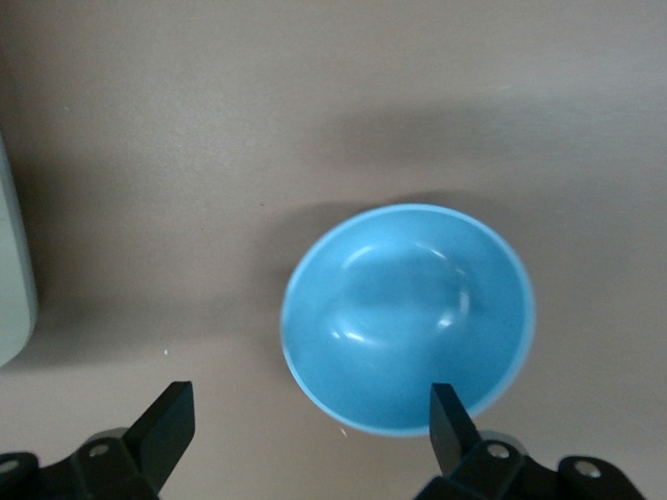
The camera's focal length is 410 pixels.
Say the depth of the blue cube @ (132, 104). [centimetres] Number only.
no blue cube in this image
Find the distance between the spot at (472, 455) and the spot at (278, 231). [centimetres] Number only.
17.3
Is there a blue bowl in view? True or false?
true
